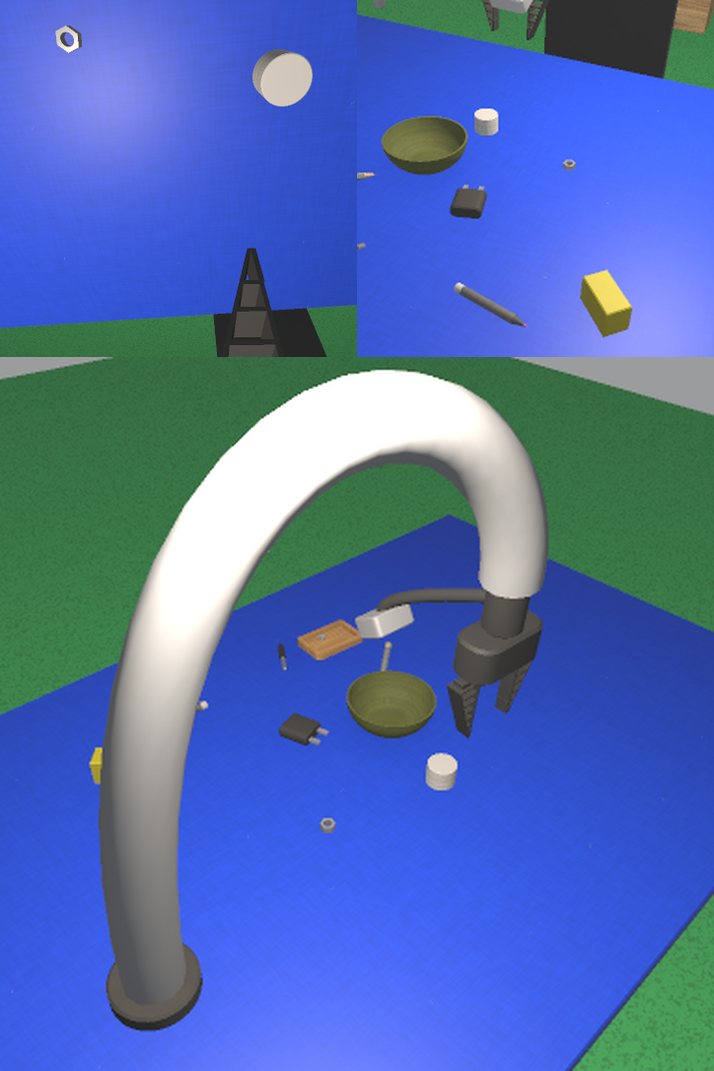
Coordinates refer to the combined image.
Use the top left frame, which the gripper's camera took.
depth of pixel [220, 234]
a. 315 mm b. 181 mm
a.
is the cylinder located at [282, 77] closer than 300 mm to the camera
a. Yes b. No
a.
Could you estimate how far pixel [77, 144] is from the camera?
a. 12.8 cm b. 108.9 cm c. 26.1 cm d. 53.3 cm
c.
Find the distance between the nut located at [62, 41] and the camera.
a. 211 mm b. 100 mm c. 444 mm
a.
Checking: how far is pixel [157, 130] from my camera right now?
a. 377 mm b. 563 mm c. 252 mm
c.
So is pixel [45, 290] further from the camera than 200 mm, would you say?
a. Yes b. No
a.
